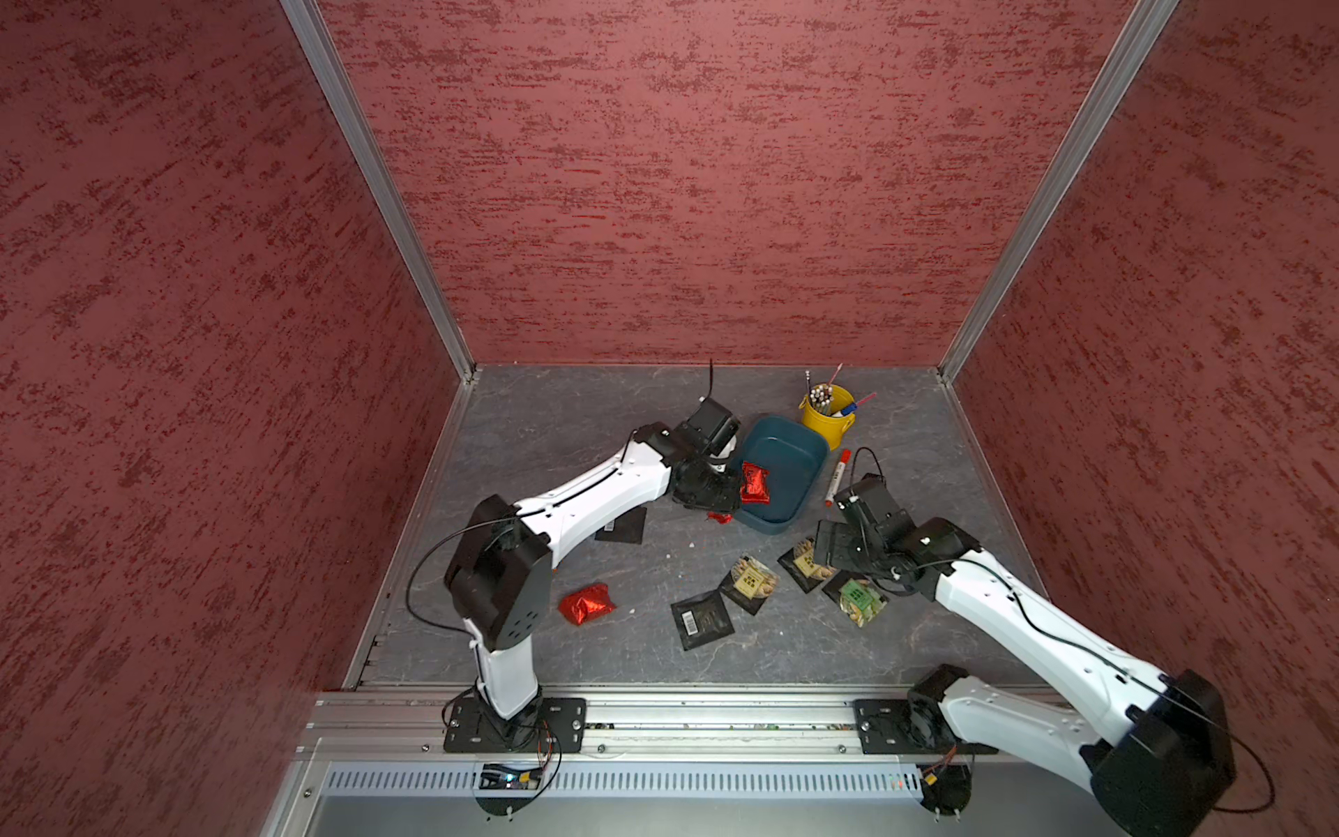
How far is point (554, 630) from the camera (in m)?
0.849
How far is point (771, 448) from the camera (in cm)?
108.3
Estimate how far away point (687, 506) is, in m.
0.781
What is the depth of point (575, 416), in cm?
114.3
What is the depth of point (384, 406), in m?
0.944
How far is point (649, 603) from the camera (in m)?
0.876
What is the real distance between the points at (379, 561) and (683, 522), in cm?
56.3
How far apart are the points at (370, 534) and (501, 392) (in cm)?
42.0
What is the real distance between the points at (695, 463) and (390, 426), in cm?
68.5
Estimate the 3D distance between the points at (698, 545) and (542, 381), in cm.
55.7
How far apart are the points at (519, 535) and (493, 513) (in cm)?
4.2
